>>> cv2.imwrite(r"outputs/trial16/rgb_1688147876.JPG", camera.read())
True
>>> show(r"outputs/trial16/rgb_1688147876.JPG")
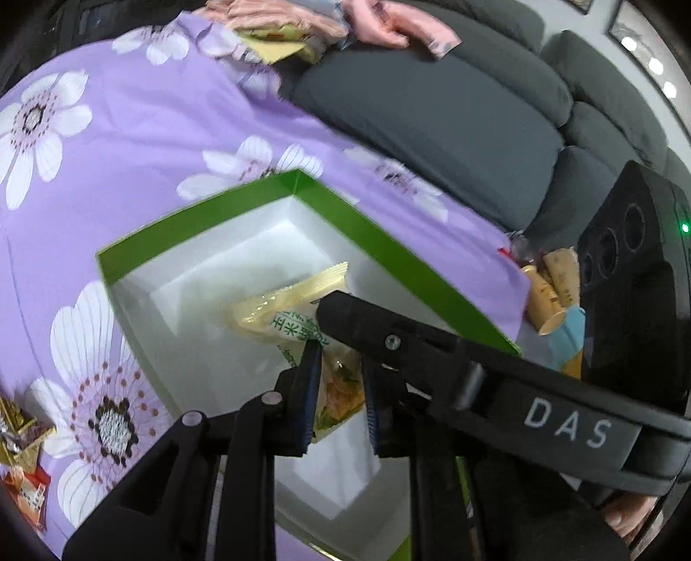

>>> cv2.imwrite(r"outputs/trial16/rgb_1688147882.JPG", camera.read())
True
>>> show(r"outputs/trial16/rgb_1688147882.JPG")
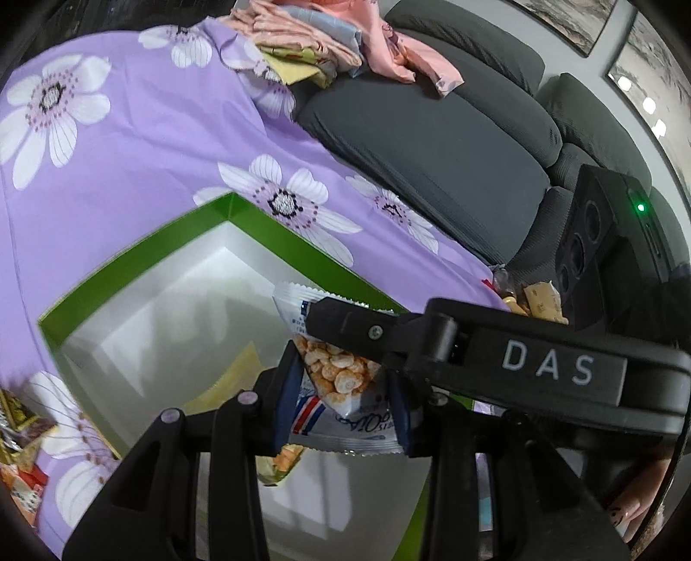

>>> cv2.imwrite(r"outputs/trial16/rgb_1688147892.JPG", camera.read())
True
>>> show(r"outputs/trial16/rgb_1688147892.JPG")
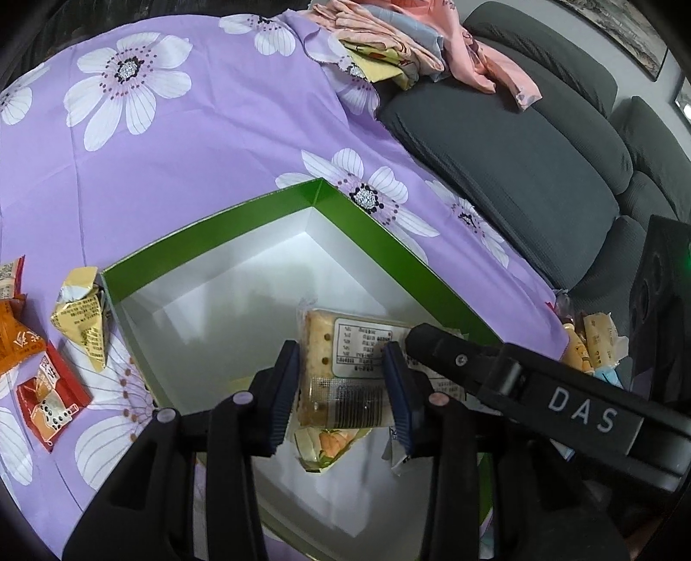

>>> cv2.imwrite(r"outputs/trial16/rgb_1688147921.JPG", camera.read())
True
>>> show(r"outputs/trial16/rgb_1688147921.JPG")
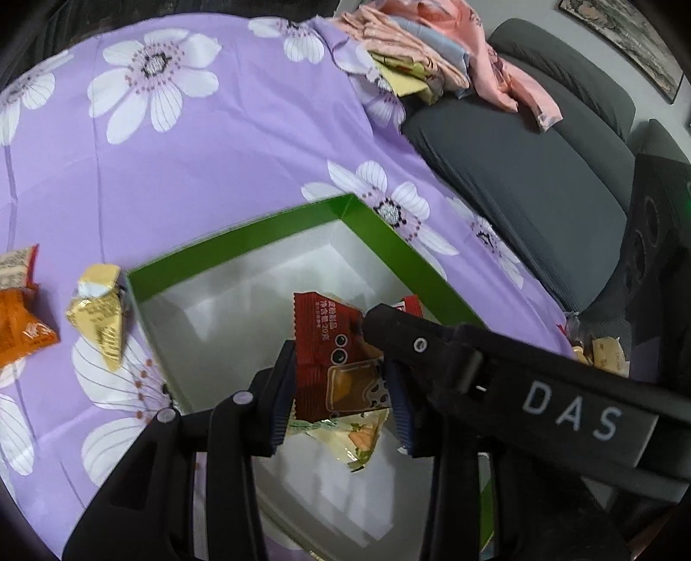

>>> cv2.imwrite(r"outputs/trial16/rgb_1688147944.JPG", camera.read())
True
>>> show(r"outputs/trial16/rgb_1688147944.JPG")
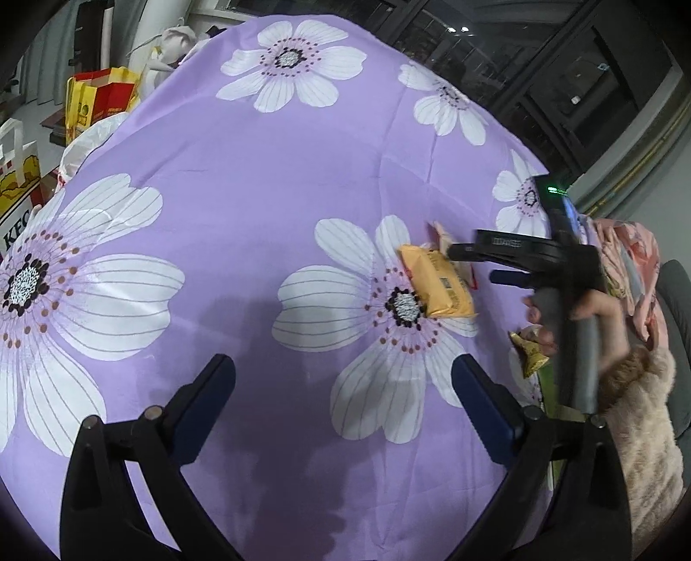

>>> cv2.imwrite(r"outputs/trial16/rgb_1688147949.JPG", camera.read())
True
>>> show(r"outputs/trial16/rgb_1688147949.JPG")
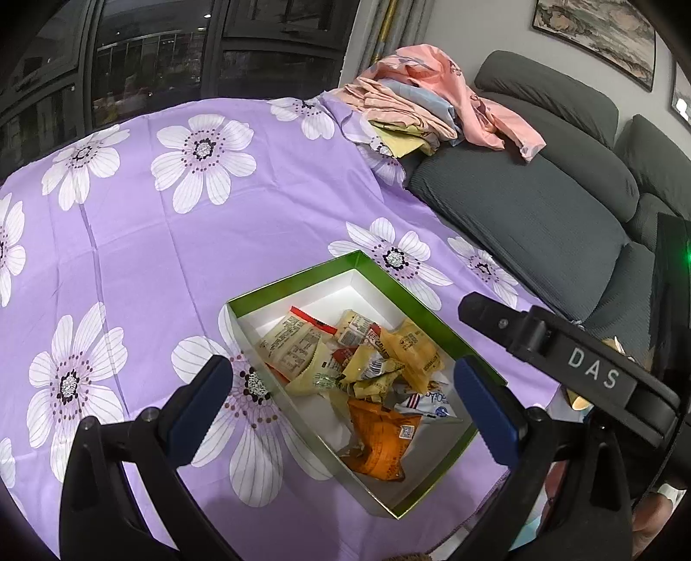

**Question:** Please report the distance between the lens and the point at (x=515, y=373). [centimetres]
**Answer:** 36

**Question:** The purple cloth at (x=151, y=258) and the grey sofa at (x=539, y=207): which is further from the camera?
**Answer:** grey sofa

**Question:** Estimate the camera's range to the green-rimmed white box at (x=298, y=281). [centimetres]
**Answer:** 33

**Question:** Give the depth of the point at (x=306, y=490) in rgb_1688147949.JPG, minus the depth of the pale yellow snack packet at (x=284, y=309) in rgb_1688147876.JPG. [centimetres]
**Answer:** 7

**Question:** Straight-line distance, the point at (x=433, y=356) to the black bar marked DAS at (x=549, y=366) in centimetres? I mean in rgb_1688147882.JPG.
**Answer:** 2

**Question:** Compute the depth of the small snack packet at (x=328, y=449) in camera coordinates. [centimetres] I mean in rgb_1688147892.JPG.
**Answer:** 15

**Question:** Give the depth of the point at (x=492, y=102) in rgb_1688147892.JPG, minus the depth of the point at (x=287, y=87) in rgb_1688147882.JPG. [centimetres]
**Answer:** 7

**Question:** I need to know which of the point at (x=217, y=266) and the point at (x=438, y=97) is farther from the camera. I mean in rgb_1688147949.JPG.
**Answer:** point at (x=438, y=97)

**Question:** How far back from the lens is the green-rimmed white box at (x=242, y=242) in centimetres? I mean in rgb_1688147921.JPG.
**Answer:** 18

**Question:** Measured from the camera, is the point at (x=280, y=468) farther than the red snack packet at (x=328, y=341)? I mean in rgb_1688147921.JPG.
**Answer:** Yes

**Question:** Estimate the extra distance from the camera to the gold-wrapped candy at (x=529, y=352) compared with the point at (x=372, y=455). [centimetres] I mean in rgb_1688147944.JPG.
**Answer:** 14

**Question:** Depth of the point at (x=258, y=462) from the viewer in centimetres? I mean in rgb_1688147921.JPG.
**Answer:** 14

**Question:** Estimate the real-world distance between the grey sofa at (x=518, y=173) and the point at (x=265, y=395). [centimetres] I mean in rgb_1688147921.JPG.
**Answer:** 65

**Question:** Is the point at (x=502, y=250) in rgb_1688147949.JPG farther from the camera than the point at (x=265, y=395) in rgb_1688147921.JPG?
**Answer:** Yes

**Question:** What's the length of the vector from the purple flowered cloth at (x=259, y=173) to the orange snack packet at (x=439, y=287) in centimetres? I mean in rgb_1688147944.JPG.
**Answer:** 22

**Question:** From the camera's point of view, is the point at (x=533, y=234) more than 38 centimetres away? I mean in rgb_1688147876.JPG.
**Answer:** Yes

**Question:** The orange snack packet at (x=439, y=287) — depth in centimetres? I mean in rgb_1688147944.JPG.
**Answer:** 25

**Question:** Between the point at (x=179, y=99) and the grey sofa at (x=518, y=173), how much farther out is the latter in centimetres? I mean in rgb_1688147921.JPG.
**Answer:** 21

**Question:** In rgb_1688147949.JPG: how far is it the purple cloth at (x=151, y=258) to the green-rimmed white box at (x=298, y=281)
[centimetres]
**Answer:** 28

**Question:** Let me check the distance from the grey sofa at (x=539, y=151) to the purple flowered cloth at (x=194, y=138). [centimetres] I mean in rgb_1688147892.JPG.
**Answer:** 71

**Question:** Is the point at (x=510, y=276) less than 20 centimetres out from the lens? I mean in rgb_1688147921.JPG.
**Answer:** No

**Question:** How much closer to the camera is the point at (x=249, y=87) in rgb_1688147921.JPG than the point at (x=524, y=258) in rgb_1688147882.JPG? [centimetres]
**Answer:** 26

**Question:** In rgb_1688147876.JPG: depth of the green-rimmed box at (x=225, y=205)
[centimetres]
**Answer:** 20

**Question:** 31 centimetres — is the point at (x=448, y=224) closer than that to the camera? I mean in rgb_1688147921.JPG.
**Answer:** No

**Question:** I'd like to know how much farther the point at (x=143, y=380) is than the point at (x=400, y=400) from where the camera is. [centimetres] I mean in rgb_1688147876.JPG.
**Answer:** 7

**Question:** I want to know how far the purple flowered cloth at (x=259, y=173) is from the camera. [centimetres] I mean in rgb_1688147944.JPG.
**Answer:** 25

